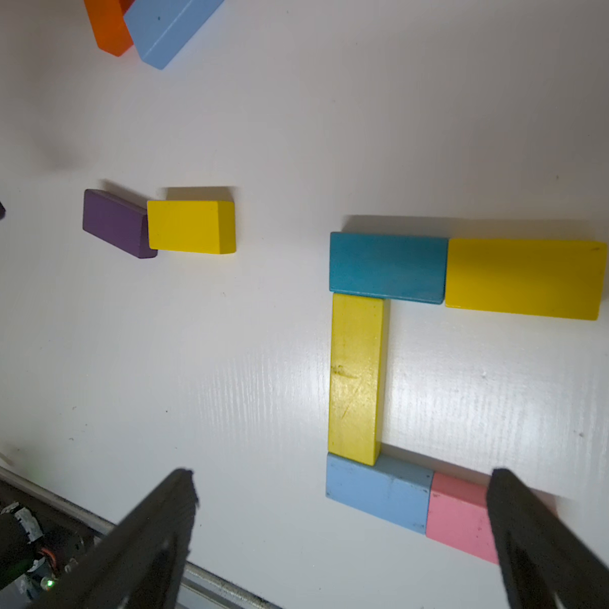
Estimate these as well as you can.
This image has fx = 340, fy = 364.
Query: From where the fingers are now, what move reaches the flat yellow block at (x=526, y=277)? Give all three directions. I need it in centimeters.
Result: Should be 8.0 centimeters to the right, 3.1 centimeters up and 7.3 centimeters forward.
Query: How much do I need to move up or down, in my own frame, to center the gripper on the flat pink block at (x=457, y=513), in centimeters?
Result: Target offset 8.0 centimeters down.
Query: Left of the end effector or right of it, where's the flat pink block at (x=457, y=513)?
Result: Confirmed: right.
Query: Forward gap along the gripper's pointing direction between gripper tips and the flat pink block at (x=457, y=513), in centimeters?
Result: About 4.8 centimeters.
